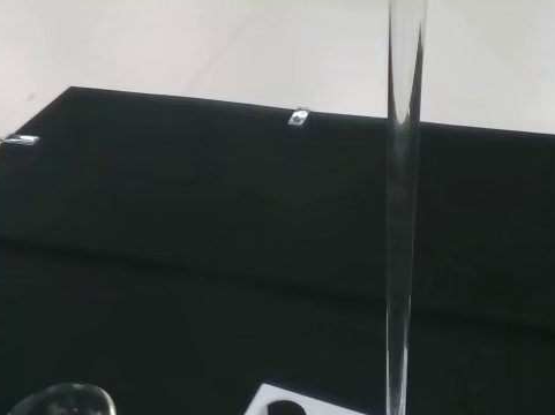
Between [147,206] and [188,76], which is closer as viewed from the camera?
[147,206]

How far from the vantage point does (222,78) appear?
3.412ft

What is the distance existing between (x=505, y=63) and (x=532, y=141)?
220 mm

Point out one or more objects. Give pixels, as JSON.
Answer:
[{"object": "glass rod", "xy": [403, 224]}]

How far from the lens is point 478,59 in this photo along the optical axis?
1041 mm

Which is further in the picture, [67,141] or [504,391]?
[67,141]

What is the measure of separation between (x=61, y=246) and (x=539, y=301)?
46.9 centimetres

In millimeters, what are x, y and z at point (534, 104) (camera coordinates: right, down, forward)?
(339, -136, 922)

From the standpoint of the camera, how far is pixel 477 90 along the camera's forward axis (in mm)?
963

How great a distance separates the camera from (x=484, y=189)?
772mm

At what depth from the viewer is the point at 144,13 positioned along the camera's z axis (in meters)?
1.27

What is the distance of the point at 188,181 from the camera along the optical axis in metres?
0.82

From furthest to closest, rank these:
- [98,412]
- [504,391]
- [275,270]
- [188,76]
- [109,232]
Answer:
[188,76] > [109,232] > [275,270] > [504,391] > [98,412]

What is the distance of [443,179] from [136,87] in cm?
47.8

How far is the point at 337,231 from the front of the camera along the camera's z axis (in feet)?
2.39

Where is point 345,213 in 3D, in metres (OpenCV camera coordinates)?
(0.073, 0.007, 0.750)

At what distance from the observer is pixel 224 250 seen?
0.71 metres

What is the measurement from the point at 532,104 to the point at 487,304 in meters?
0.40
